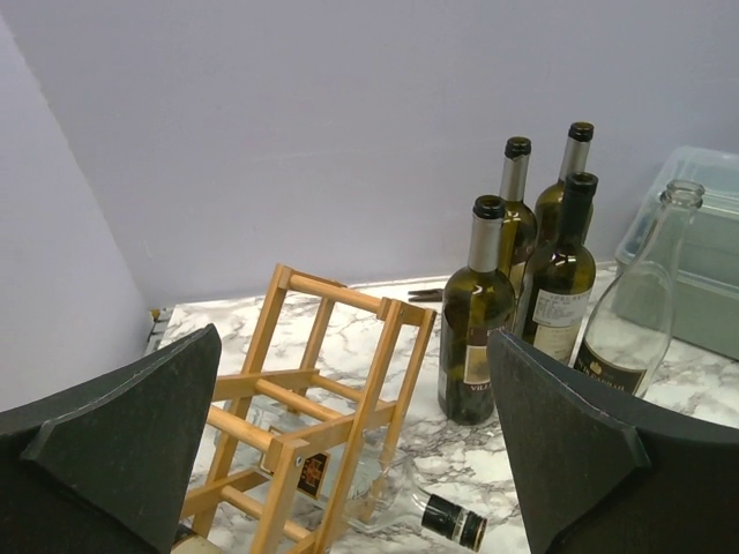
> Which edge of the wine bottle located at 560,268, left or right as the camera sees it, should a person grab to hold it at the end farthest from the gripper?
right
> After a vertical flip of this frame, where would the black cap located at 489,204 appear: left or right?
right
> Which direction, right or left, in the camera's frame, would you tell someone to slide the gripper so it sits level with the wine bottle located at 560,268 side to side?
right
